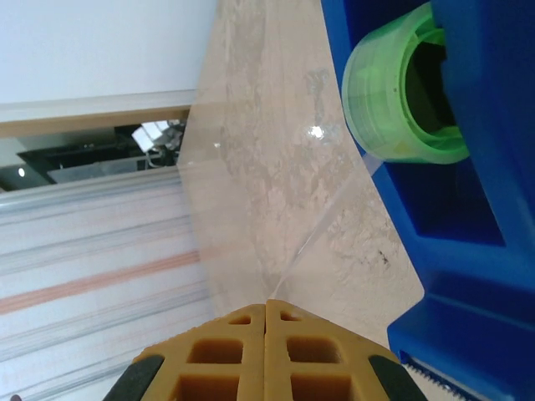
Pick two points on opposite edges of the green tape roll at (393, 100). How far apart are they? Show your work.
Actual span ≈ 3.8 cm
Opposite edges: (384, 25), (412, 163)
Span in the image = √((412 - 384)² + (163 - 25)²) = 141 px
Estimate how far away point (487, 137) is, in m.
0.075
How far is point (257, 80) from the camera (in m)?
0.333
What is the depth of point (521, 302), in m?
0.092
